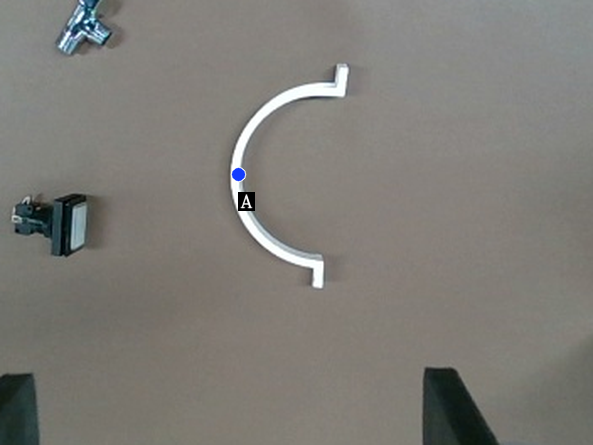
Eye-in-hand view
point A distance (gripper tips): 40.7 cm
